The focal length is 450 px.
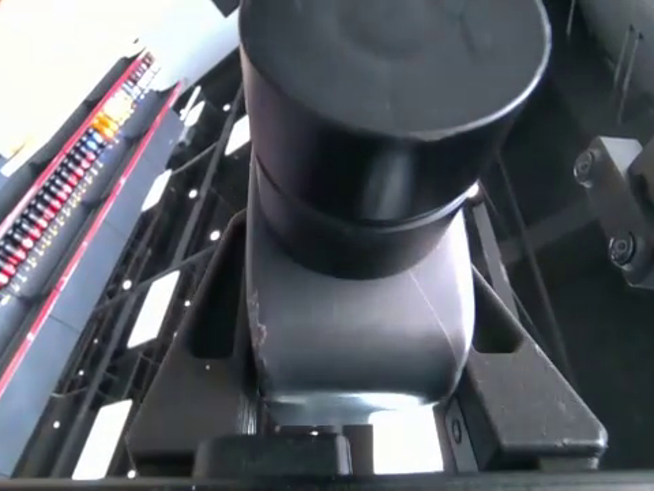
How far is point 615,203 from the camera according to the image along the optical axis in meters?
0.26

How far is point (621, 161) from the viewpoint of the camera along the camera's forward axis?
266 mm

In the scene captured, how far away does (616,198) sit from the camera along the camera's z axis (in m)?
0.26

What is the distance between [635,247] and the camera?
0.800 feet
